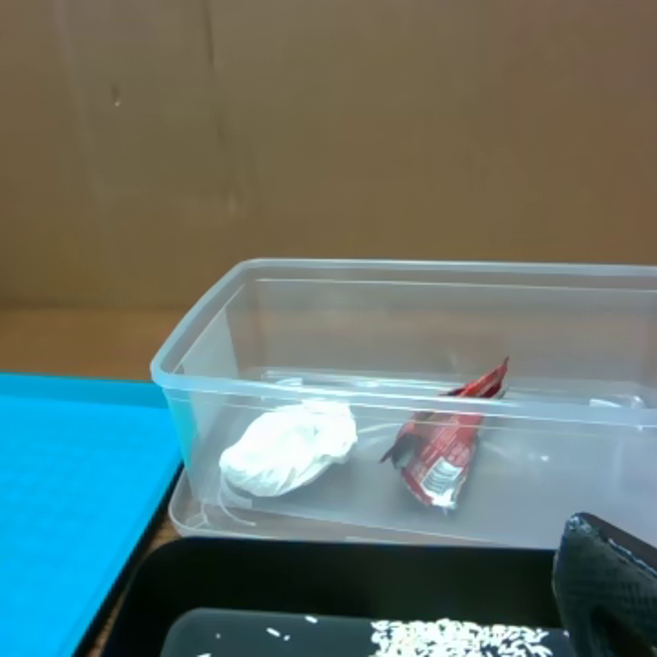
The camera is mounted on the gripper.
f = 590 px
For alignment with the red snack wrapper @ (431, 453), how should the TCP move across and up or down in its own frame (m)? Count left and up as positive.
[-0.081, -0.113]
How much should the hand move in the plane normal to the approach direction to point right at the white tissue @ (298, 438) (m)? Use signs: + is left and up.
[-0.015, -0.141]
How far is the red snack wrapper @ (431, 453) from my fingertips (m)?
0.225
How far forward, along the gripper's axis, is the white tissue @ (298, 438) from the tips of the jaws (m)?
0.228
